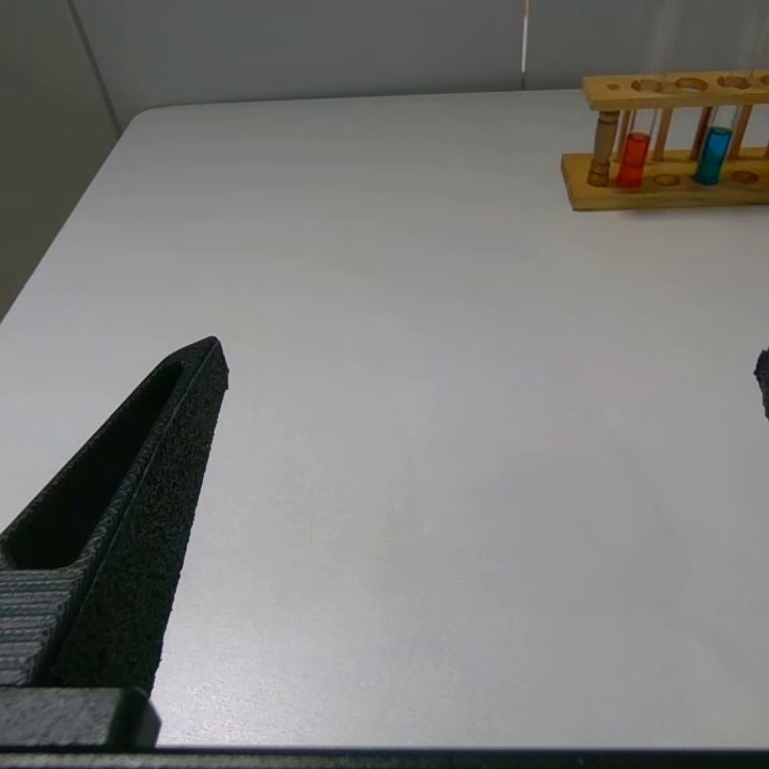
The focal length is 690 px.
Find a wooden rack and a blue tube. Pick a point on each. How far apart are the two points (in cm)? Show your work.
Wooden rack: pixel (692, 92), depth ≈ 45.3 cm
Blue tube: pixel (721, 135), depth ≈ 49.8 cm
Offset in the image plane ≈ 4.0 cm
Depth offset = 49.8 − 45.3 = 4.5 cm
Total distance = √(offset in the image plane² + depth offset²) = √(4.0² + 4.5²) = 6.0 cm
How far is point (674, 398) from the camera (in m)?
0.38
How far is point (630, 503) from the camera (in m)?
0.33
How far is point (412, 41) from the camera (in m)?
0.66
